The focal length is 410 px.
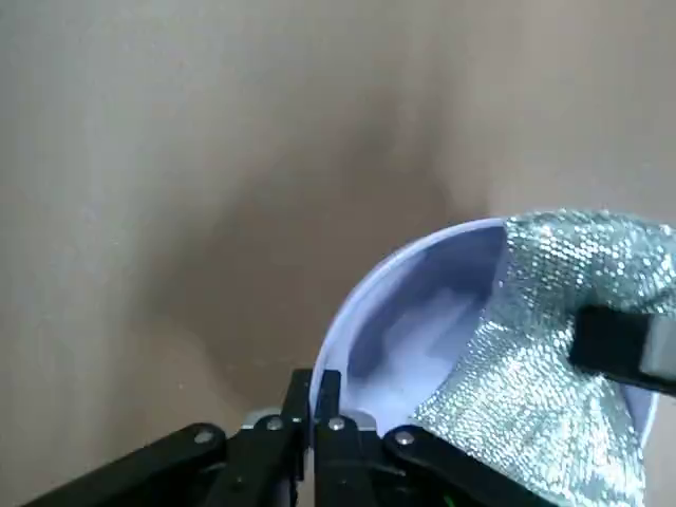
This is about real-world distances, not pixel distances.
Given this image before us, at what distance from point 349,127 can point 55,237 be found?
0.135 m

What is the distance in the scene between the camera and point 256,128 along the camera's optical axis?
175mm

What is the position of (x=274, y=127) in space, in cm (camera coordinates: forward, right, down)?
(17.6, -2.8, -5.7)

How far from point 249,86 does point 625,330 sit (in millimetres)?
175

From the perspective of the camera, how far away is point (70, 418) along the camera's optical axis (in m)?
0.186

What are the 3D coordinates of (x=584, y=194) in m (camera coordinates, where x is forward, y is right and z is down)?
(0.196, 0.118, -0.031)

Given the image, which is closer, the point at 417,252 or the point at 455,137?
the point at 417,252

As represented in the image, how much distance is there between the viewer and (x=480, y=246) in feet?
0.502

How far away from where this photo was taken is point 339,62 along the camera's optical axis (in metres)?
0.175

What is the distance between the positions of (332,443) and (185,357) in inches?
4.42

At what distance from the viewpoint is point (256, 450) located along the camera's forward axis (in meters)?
0.095

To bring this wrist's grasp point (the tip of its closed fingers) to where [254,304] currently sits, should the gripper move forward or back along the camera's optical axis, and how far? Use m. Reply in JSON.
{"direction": "forward", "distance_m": 0.032}

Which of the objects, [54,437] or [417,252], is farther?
[54,437]

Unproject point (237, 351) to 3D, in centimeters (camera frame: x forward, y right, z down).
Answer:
(19.0, -4.8, 4.3)

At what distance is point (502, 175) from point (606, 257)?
6.4 cm

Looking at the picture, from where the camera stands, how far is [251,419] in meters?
0.113

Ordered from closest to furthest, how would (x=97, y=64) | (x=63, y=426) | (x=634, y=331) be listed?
(x=634, y=331)
(x=97, y=64)
(x=63, y=426)

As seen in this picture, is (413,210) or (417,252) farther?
(413,210)

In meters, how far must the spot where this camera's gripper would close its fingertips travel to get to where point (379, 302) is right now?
0.042

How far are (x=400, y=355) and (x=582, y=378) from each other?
0.075 metres

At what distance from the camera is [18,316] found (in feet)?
0.580

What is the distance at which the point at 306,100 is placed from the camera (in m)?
0.176

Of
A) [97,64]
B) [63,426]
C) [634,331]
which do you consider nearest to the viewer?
[634,331]

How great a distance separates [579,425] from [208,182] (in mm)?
186

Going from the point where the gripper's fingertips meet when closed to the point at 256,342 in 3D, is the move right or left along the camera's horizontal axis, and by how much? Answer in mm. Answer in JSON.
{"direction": "left", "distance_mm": 31}

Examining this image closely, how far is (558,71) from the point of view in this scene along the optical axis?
186 mm

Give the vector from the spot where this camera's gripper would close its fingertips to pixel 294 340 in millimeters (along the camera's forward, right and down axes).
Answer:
(36, -13, -13)
